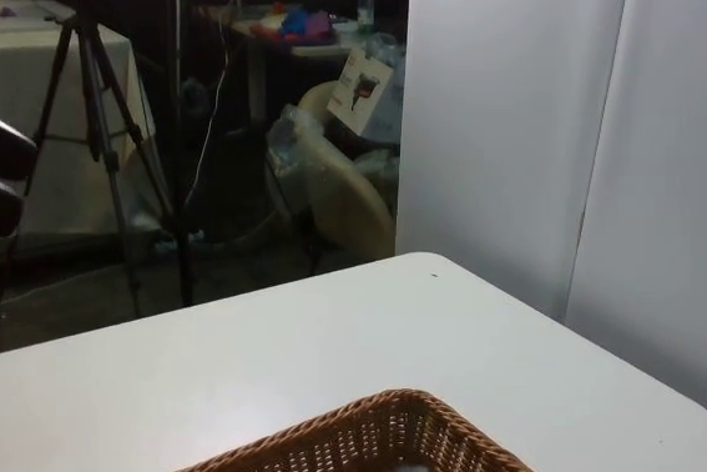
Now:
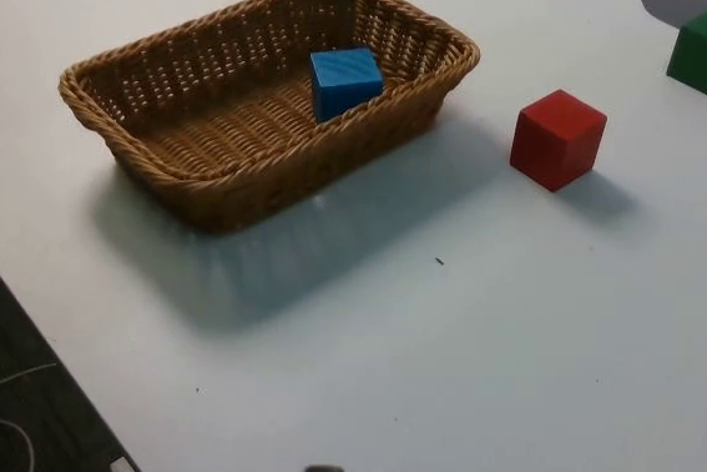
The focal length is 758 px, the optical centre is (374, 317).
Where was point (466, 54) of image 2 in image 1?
out of view
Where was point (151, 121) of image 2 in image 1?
out of view
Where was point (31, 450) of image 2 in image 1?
out of view
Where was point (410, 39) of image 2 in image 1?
[480, 467]
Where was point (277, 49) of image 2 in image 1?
[344, 460]
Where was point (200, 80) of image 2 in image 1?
out of view
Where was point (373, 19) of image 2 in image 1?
[442, 438]
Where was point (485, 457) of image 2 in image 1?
out of view
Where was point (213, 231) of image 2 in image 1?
out of view
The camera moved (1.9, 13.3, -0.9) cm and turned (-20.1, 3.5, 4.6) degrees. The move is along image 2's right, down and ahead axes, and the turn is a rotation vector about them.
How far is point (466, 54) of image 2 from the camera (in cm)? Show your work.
In image 1: out of view, so can't triangulate
Depth ≈ 61.1 cm
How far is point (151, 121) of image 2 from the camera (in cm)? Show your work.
In image 1: out of view, so can't triangulate
Depth ≈ 62.9 cm
